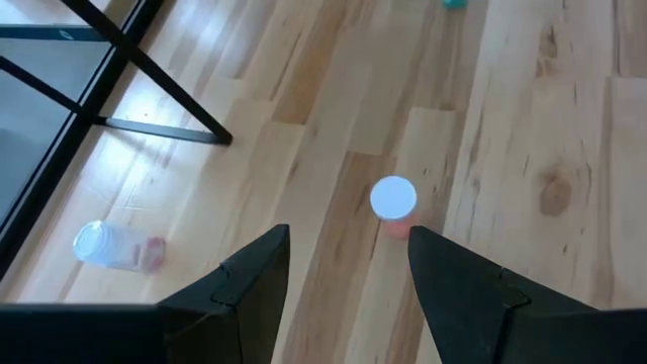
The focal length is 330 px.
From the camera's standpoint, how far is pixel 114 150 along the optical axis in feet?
1.187

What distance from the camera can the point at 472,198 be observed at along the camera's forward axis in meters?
0.234

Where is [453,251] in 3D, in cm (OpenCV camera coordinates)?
(3.3, 1.7, 8.4)

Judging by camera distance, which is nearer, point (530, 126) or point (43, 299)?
point (530, 126)

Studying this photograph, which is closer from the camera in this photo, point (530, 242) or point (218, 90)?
point (530, 242)

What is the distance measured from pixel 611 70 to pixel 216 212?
0.332 meters

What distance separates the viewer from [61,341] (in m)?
0.035

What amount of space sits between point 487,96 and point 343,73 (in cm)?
12.8

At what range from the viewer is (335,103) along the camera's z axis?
0.300 m

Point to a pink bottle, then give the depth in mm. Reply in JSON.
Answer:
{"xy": [393, 202], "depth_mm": 186}

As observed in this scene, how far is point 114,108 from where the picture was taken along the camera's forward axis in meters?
0.389

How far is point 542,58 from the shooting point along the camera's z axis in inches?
10.17

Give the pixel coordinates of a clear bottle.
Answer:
[112, 246]

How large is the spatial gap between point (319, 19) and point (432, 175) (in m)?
0.214

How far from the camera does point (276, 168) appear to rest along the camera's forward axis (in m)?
0.292

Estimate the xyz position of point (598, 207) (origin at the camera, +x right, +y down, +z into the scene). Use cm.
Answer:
(17.6, 1.5, 20.9)

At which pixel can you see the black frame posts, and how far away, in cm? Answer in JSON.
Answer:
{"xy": [172, 83], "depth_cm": 24.0}

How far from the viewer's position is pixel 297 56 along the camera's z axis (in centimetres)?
33.5

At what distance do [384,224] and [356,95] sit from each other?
123mm
